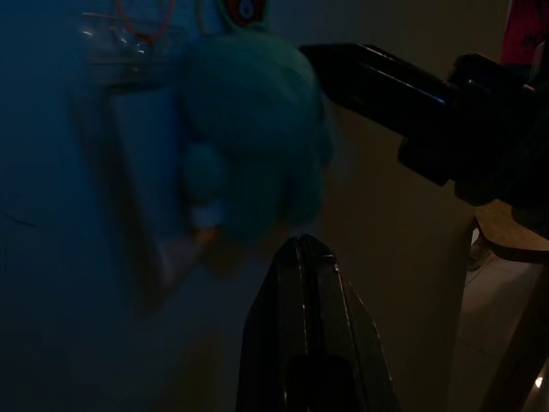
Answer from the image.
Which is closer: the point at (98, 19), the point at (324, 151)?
The point at (98, 19) is the nearer one.
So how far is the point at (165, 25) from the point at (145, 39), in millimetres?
It comes to 11mm.
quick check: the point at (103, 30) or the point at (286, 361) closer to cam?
Going with the point at (286, 361).
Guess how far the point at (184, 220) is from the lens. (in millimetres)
157mm, roughly.
